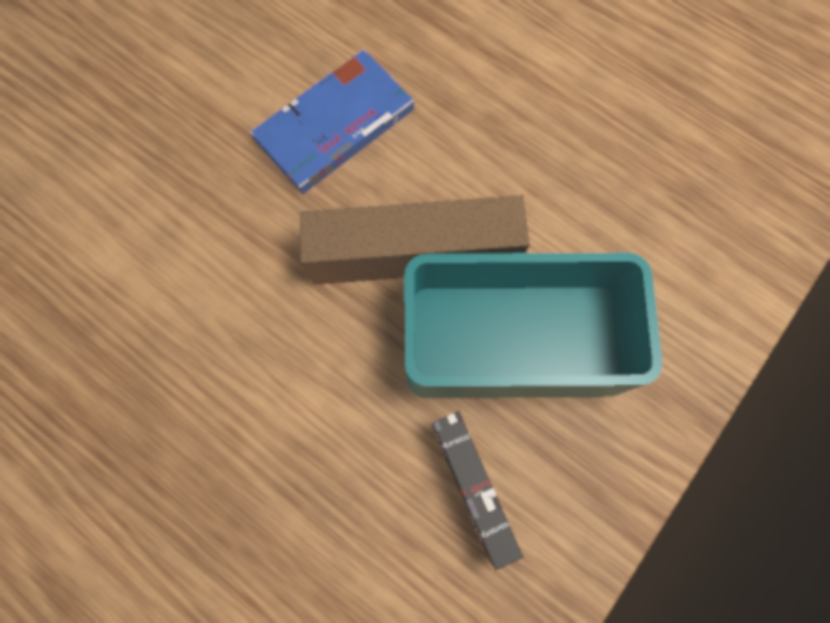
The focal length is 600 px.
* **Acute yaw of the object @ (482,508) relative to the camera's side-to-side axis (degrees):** 67
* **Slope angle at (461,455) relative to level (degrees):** 0
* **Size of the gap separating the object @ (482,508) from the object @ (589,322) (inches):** 0.7
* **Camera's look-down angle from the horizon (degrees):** 75
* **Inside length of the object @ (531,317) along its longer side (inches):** 7.8
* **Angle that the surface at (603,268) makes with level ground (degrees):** 89
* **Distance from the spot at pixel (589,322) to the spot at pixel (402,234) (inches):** 8.0
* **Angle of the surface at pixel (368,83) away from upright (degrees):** 90
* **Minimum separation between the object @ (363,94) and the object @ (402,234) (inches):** 2.0
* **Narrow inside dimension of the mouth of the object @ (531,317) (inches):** 3.9
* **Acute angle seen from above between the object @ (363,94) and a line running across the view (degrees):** 41
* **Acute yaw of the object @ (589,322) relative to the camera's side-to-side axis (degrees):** 0
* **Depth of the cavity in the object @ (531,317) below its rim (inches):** 3.1
